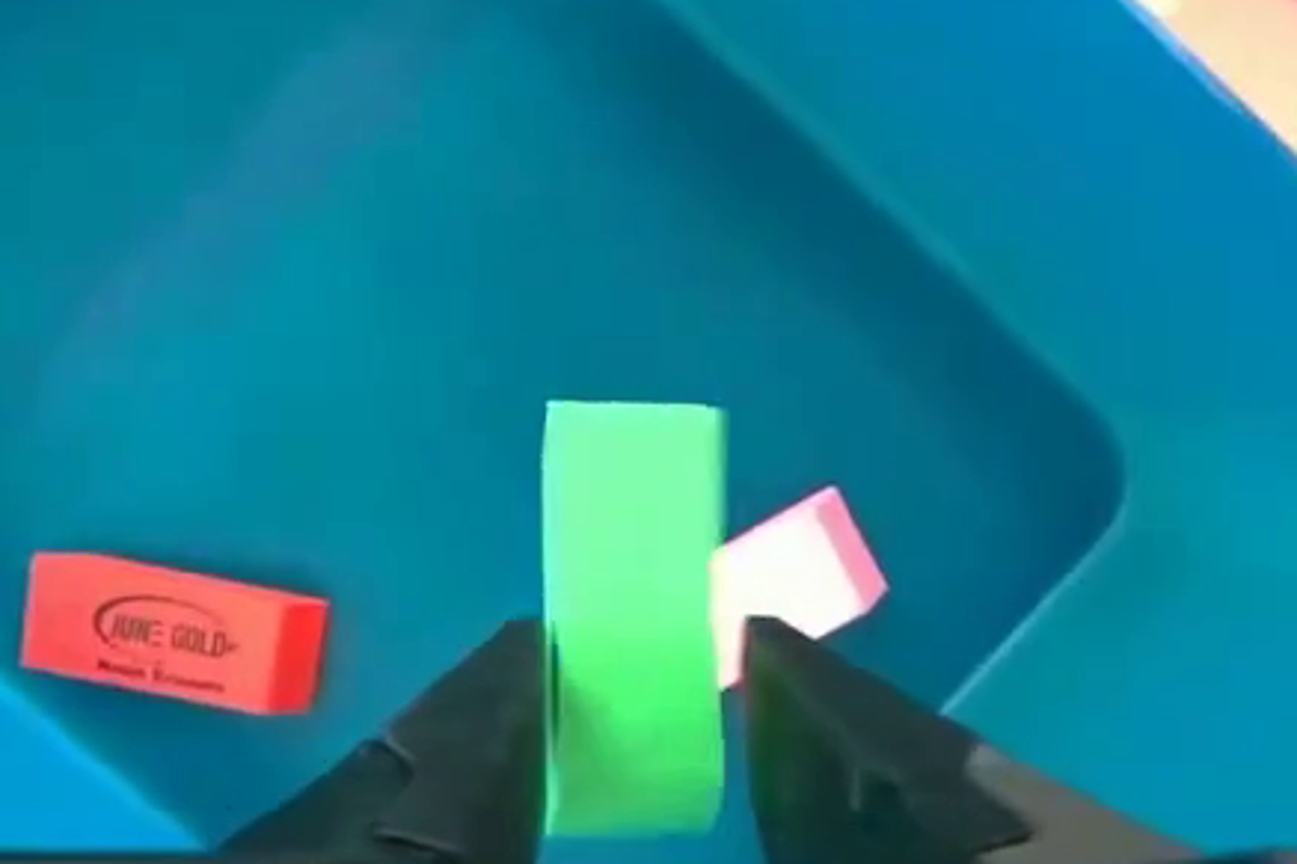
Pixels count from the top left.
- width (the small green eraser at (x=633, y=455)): 1.7 cm
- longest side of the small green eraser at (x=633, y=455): 4.4 cm
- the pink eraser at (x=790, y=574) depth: 16.2 cm
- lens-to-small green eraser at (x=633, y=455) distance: 10.2 cm
